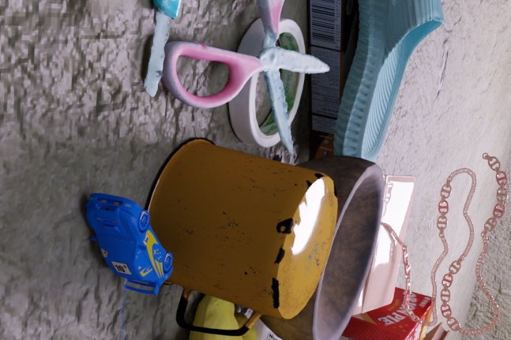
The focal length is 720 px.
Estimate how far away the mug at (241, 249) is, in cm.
47.0
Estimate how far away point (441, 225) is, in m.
0.703
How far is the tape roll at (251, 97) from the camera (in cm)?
53.0
